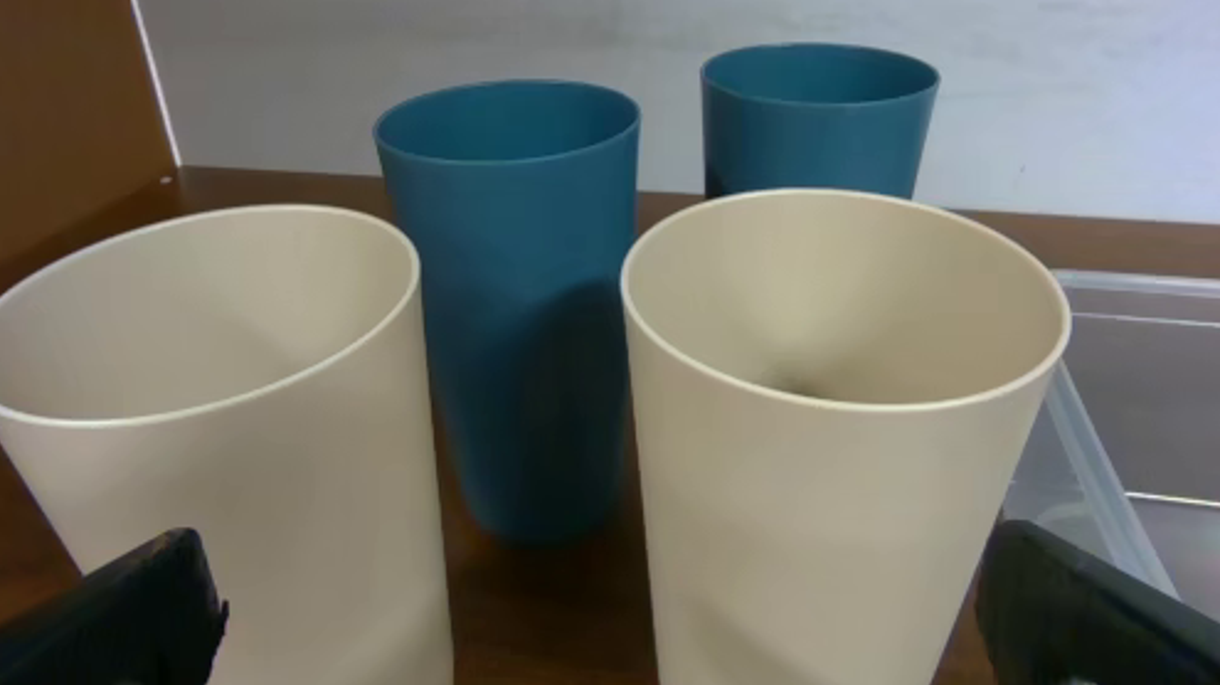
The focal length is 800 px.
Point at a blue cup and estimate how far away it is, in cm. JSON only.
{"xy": [518, 370], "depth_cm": 27.4}
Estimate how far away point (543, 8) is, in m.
0.587
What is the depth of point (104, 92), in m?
0.647
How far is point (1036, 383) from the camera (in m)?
0.138
